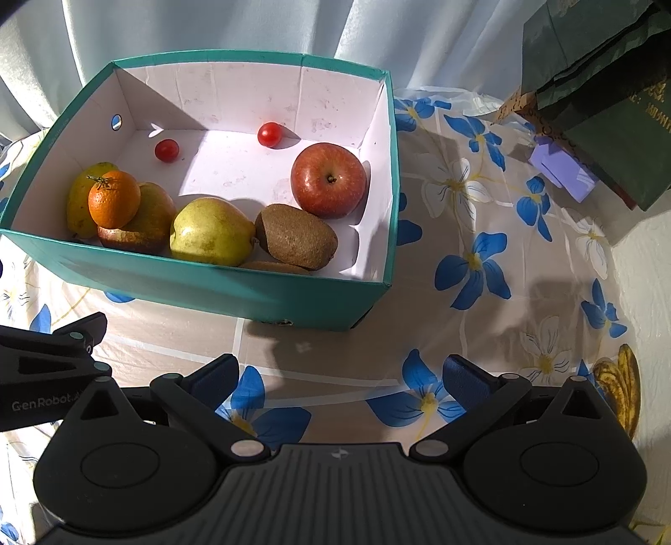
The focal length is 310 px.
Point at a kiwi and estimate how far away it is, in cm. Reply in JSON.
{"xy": [298, 235], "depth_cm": 23.5}
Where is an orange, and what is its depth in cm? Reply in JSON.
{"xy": [113, 199], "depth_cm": 16.3}
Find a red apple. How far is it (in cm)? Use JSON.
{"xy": [329, 180], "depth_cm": 24.6}
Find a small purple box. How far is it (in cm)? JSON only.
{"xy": [562, 168], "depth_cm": 26.7}
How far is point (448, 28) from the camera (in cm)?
28.0
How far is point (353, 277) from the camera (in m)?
0.27
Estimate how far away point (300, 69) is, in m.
0.23
